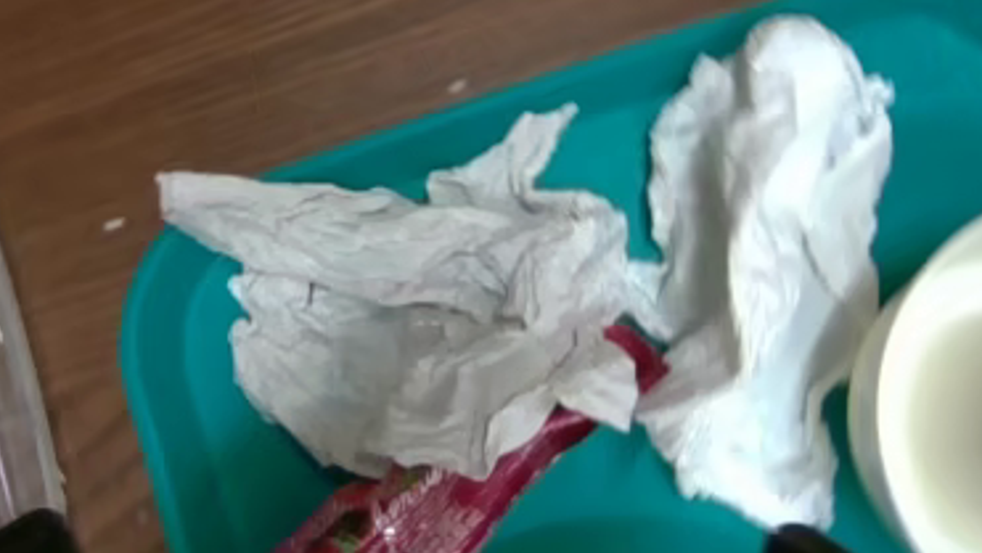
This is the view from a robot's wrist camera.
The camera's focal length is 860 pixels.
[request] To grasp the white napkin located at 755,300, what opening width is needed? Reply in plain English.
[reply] The white napkin located at 755,300 is roughly 61 millimetres across.
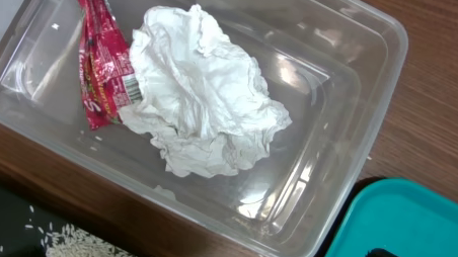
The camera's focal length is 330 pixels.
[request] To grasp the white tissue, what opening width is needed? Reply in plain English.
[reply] The white tissue is roughly 115 millimetres across.
